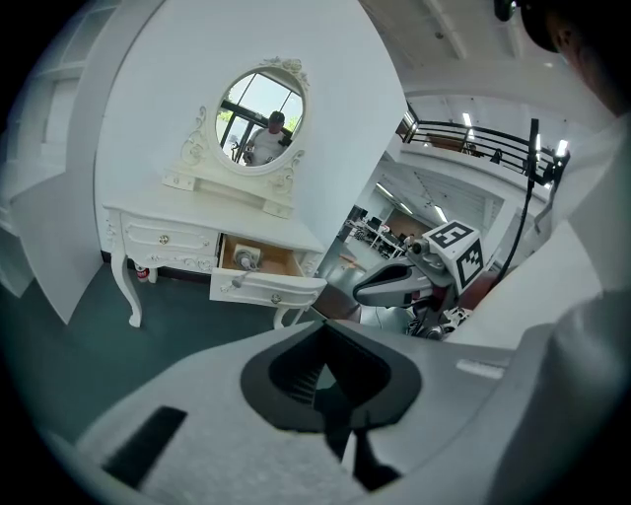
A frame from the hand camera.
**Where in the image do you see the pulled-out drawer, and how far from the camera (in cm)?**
(263, 289), 44.9 centimeters

